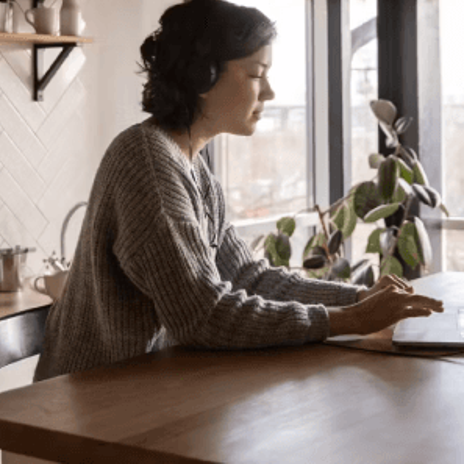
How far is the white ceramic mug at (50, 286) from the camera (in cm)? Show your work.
Edges: (32, 284), (66, 284)
Actual span ≈ 10.0 cm
Span in the image = 66 - 32 = 34 px
Focal length ≈ 1080 px
Distance from the camera = focal length × actual span / span in the image = 1080 × 10.0 / 34 = 317.6 cm
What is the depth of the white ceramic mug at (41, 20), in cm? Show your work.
Edges: (24, 17), (59, 17)
Actual span ≈ 11.1 cm
Span in the image = 59 - 24 = 35 px
Distance from the camera = focal length × actual span / span in the image = 1080 × 11.1 / 35 = 342.5 cm
